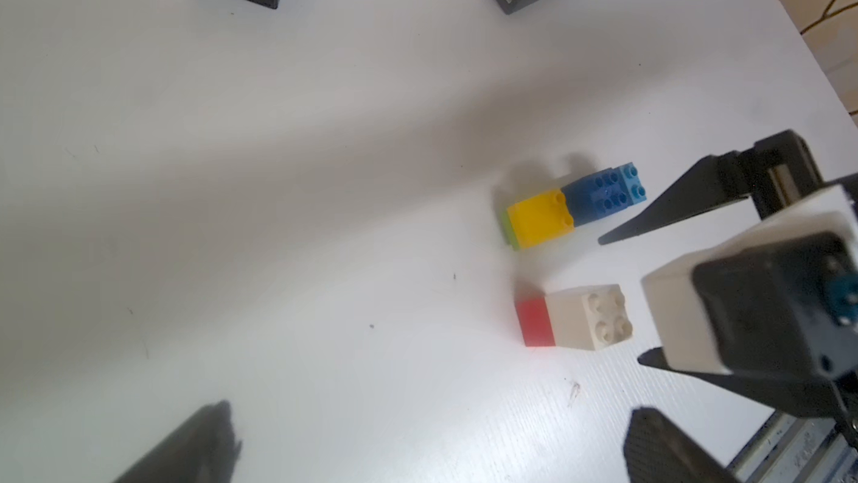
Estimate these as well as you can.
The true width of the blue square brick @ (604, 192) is 3 cm.
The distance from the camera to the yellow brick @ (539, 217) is 30 cm.
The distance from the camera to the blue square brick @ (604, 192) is 30 cm.
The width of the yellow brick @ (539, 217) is 4 cm.
